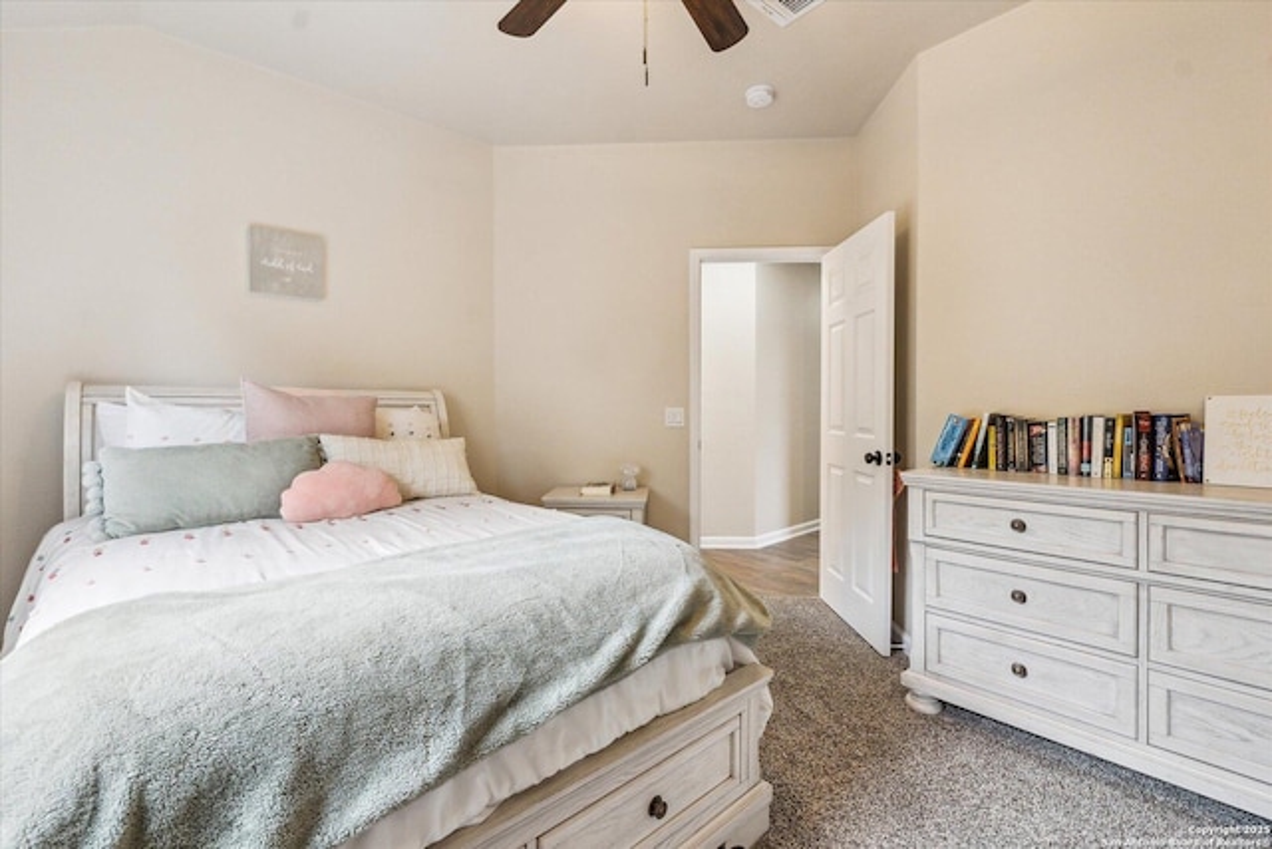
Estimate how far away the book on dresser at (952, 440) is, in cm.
236.7
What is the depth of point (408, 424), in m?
2.727
